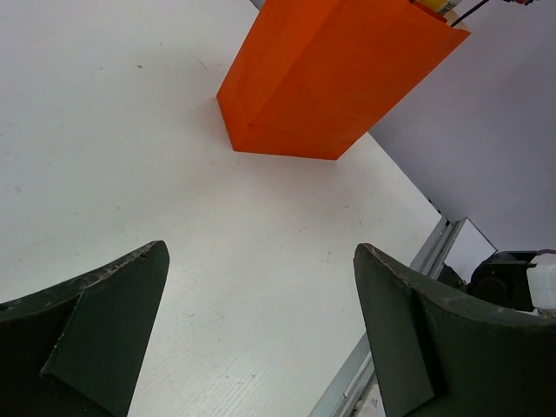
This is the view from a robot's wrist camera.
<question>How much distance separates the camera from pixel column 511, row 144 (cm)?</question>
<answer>62.5 centimetres</answer>
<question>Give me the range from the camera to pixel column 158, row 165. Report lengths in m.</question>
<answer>0.414 metres</answer>
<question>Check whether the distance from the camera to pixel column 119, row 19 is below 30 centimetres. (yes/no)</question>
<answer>No</answer>
